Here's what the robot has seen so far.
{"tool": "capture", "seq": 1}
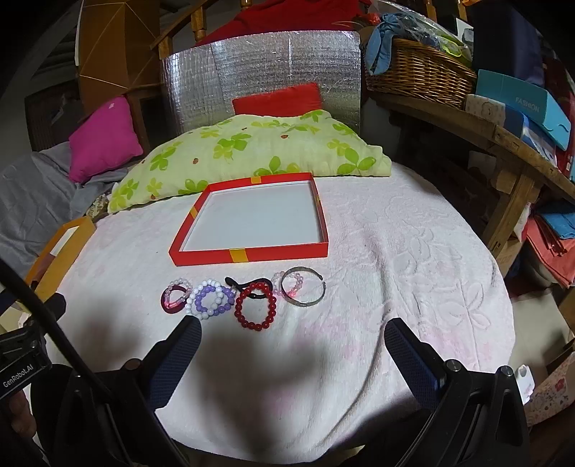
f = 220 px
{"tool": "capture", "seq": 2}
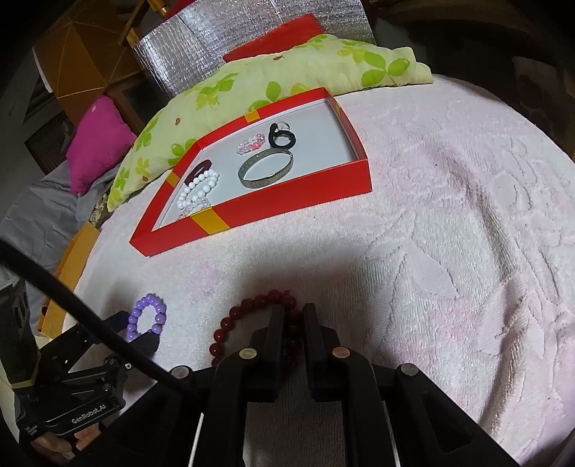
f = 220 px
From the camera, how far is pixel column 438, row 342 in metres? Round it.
It's 0.09 meters away.
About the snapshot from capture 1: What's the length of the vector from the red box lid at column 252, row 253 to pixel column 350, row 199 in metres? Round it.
roughly 0.27 meters
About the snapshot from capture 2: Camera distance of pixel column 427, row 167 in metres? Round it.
It's 0.16 meters away.
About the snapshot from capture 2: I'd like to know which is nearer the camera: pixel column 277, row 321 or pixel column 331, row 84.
It's pixel column 277, row 321.
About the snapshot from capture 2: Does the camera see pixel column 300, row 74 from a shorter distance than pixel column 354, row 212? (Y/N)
N
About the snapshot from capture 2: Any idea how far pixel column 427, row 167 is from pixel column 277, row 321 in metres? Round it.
Around 0.18 meters, point to point.
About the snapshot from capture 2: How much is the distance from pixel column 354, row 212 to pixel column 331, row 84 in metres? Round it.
Approximately 0.32 meters.
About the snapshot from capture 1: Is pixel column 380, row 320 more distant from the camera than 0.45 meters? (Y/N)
N
